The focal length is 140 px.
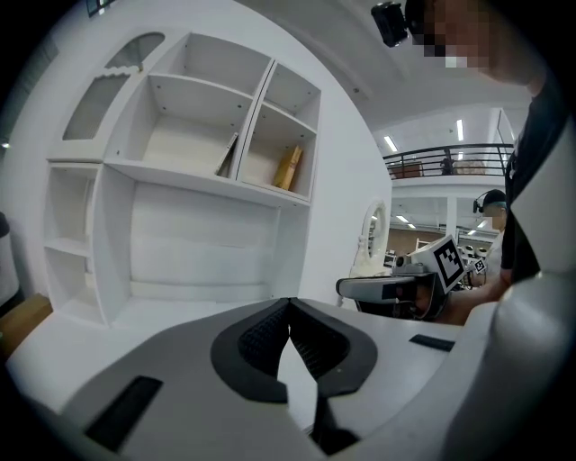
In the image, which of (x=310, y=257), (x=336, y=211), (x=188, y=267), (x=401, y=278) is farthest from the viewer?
(x=336, y=211)

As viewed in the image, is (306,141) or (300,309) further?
(306,141)

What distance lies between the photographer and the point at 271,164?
676 millimetres

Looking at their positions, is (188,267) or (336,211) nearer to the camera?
(188,267)

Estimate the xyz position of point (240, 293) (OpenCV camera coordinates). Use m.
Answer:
(-0.239, 0.317, 0.642)

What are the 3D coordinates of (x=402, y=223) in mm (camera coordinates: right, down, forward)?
(4903, -323, 4776)

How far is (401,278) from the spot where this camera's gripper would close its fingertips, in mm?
141

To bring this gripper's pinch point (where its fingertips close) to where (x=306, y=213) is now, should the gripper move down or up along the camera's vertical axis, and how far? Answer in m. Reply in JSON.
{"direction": "up", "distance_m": 0.125}

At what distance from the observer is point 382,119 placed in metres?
2.937

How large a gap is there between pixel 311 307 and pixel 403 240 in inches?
281.55

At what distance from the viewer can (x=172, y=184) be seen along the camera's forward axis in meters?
0.426

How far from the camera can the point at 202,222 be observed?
1.803ft

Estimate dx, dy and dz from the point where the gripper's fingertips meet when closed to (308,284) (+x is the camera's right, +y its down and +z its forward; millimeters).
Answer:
(133, 305, 773)

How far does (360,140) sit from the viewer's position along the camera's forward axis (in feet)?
3.669

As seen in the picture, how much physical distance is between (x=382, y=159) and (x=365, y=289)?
205.5 cm

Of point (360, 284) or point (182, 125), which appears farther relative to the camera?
point (182, 125)

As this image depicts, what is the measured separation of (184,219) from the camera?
0.506m

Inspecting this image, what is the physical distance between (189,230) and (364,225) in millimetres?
1400

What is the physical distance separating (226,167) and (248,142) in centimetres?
16.1

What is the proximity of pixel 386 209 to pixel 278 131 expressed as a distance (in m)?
1.715

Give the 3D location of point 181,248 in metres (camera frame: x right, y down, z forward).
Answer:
(-0.464, 0.073, 0.506)

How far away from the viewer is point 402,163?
117.45 inches

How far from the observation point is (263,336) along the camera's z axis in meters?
0.067

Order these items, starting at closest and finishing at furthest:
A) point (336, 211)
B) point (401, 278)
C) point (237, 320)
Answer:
point (237, 320), point (401, 278), point (336, 211)

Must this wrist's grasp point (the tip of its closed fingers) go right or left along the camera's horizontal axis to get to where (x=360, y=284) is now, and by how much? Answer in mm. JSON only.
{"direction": "right", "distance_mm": 85}

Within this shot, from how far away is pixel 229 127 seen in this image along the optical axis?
20.30 inches

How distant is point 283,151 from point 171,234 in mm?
696
